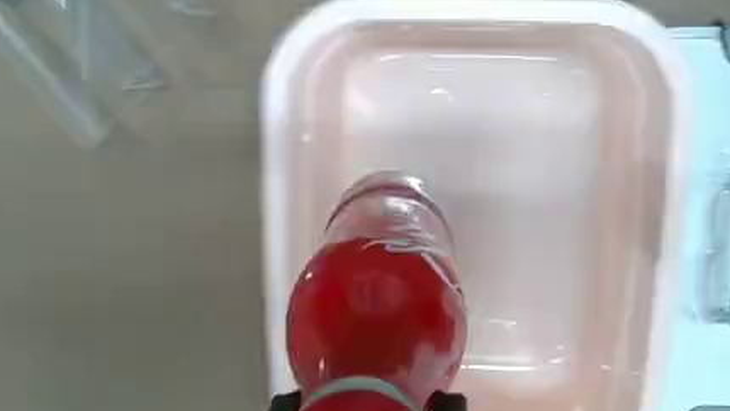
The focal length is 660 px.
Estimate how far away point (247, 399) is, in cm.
56.8
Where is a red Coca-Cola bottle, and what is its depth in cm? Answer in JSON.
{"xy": [376, 315], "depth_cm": 17.0}
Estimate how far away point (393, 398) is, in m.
0.126
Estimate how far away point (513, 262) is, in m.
0.525
